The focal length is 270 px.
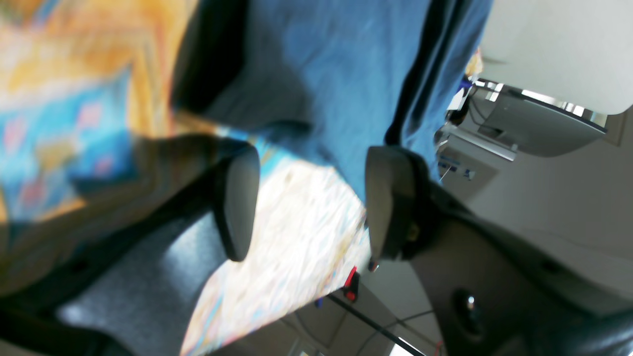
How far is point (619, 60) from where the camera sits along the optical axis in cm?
64.2

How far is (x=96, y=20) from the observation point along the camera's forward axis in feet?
0.168

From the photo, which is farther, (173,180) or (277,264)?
(277,264)

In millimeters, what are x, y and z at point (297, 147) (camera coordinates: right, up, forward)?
(-13, 18, 145)

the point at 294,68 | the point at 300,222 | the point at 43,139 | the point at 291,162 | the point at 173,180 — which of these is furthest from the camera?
the point at 300,222

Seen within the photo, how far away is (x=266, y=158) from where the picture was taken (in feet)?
0.416

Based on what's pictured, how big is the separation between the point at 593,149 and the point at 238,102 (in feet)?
10.601

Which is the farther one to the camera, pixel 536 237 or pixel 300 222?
pixel 536 237

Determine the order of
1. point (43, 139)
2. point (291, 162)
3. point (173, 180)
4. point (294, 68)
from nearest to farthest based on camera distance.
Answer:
point (43, 139), point (173, 180), point (294, 68), point (291, 162)

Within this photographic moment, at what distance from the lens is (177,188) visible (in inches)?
3.19

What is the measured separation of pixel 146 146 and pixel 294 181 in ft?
0.309

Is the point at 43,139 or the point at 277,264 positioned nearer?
the point at 43,139

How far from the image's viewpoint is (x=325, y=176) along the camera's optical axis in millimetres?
196

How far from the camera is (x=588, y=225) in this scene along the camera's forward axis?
7.080 ft

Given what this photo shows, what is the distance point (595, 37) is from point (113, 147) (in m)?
0.959

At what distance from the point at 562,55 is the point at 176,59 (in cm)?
98.9

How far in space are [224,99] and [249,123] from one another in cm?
1.7

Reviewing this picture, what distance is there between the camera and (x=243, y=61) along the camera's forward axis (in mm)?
88

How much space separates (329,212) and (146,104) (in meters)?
0.184

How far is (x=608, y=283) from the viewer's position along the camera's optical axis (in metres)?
2.062

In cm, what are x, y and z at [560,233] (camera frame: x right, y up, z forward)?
(195.5, -43.1, 217.2)

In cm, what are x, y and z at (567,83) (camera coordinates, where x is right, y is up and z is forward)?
(72.8, 28.9, 78.2)

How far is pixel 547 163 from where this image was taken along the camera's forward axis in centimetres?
229.0
